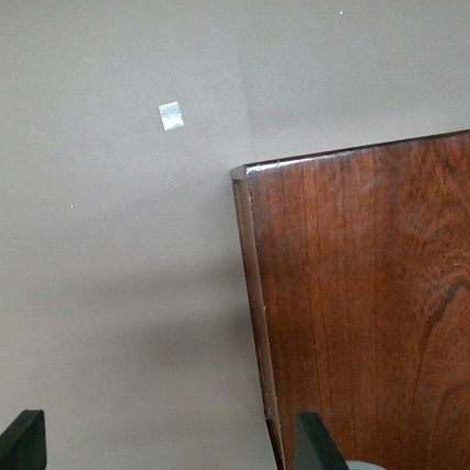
Please tell me the depth of the box @ <402, 323> as seen from the camera. Tell me briefly. 13.4 in or so.
Is the box @ <402, 323> left or right of the robot hand? Answer in a sentence. I'm going with right.
